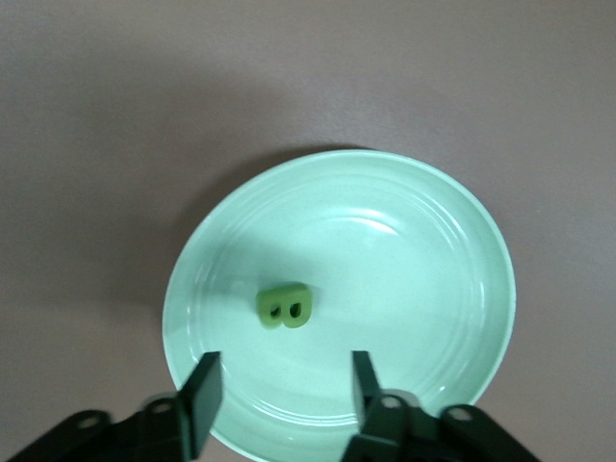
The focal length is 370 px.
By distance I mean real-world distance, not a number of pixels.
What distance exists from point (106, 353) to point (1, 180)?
107 millimetres

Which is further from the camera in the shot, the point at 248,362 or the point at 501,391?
the point at 501,391

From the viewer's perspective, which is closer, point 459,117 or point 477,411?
point 477,411

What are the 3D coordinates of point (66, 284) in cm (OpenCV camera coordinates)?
(-13.2, 2.8, 20.1)

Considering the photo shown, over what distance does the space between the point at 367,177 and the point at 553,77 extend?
12.3cm

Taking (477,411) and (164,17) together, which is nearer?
(477,411)

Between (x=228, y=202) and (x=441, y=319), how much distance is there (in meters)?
0.15

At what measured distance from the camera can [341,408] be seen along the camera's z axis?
0.24 meters

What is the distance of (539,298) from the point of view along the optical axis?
24.4cm

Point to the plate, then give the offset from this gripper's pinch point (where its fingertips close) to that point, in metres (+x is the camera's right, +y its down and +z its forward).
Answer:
[385, 241], offset (0.054, -0.055, 0.049)

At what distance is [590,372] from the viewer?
26.6 cm

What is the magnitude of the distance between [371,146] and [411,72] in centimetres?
4.4

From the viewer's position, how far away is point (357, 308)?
222mm

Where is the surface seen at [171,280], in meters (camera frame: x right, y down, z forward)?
(-0.069, 0.024, 0.186)

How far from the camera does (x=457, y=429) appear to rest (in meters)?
0.10

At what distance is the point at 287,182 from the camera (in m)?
0.19

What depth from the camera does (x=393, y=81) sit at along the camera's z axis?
196 millimetres

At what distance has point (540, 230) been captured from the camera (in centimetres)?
23.1
